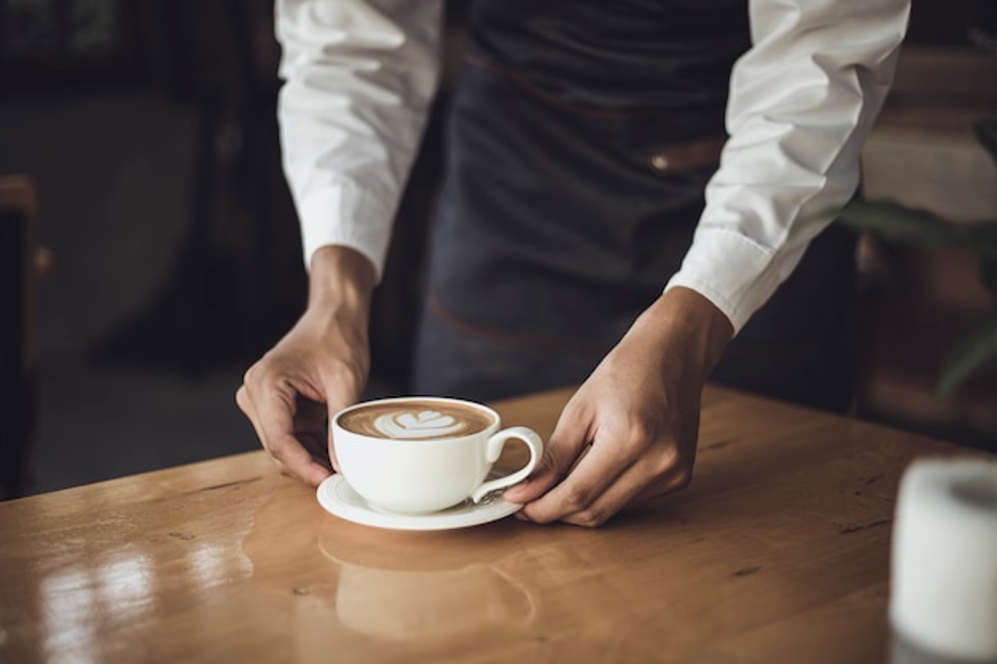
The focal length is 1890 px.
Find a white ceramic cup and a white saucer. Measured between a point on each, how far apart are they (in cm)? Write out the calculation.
White ceramic cup: at (426, 453), depth ≈ 111.5 cm
White saucer: at (387, 519), depth ≈ 113.2 cm
Difference across the image ≈ 4.7 cm
Depth difference = 113.2 − 111.5 = 1.7 cm
Total distance = √(difference across the image² + depth difference²) = √(4.7² + 1.7²) = 5.0 cm
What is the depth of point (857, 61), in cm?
133.9
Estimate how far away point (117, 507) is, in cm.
120.4
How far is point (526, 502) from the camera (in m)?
1.159
